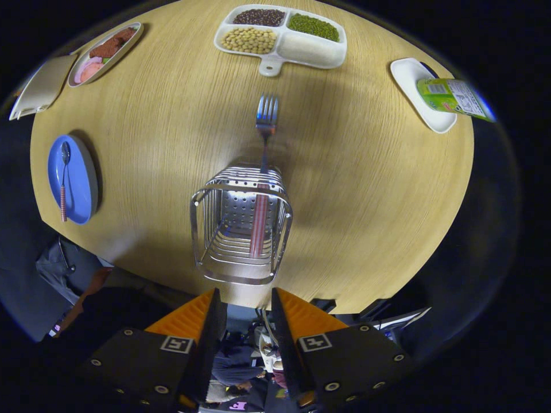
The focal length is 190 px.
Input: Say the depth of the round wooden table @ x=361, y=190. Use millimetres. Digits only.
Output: 225
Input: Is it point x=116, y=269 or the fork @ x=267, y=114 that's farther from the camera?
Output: point x=116, y=269
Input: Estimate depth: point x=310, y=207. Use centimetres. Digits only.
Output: 23.7
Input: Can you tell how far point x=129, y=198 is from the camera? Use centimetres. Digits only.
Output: 23.7
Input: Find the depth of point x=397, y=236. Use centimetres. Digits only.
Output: 25.6
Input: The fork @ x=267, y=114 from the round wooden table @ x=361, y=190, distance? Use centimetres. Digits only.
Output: 15.3
